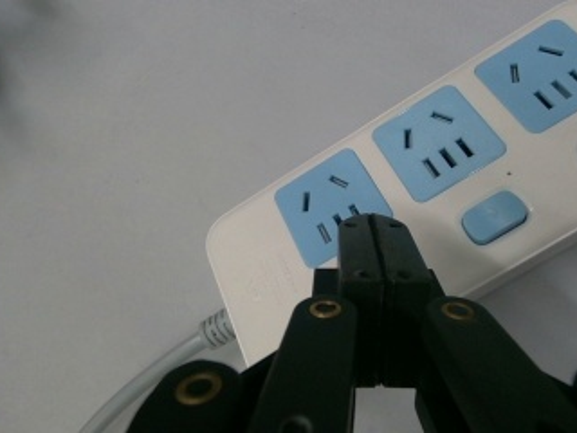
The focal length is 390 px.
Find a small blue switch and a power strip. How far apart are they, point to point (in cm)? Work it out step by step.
Small blue switch: pixel (498, 213), depth: about 11.8 cm
Power strip: pixel (559, 130), depth: about 12.1 cm
Offset in the image plane: about 3.3 cm
Depth offset = 12.1 - 11.8 = 0.3 cm
Total distance = sqrt(offset in the image plane^2 + depth offset^2) = sqrt(3.3^2 + 0.3^2) = 3.3 cm
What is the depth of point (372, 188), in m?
0.135
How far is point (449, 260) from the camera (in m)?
0.119
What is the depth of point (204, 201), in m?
0.193
